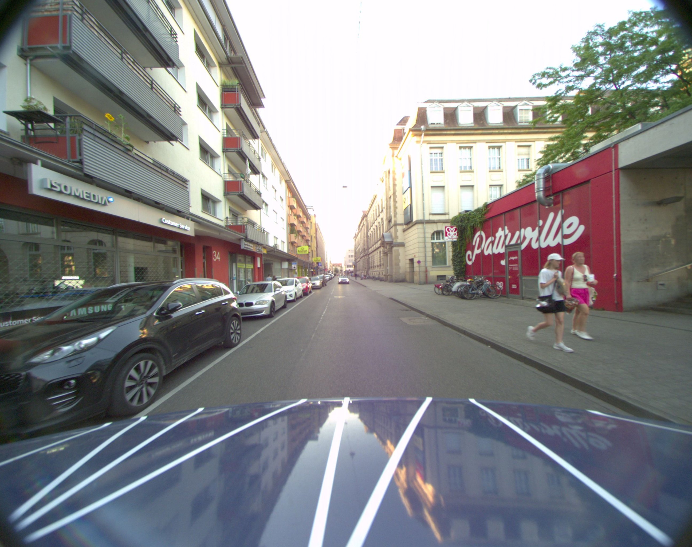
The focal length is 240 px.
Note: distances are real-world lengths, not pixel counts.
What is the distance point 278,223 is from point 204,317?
2717 cm

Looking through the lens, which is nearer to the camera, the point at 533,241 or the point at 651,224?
the point at 651,224

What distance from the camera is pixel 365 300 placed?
15146 millimetres

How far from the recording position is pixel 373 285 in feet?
97.3

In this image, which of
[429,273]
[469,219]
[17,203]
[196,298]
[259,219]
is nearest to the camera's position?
[196,298]

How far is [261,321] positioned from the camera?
9483 mm

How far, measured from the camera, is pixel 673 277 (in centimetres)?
711

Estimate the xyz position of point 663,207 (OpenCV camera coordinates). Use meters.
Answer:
(9.01, -1.96, 6.92)

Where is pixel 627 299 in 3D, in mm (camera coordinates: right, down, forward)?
(8153, 665, 7066)

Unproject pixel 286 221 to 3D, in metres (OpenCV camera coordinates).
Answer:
(-8.67, -7.76, 34.67)

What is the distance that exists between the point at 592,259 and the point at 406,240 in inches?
970

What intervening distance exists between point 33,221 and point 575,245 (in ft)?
51.8

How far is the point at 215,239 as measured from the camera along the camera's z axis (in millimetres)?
11850

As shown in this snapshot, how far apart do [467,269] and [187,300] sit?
51.7ft

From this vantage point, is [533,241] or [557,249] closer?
[557,249]

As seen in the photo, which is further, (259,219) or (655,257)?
(259,219)

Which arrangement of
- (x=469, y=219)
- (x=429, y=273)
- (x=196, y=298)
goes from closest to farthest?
(x=196, y=298)
(x=469, y=219)
(x=429, y=273)

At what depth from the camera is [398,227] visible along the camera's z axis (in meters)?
33.1

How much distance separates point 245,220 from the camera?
19.1 meters

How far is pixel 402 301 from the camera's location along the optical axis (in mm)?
13461

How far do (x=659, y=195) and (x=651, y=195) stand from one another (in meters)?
0.19

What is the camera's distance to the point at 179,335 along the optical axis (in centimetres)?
388

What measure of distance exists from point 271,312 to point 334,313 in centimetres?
261
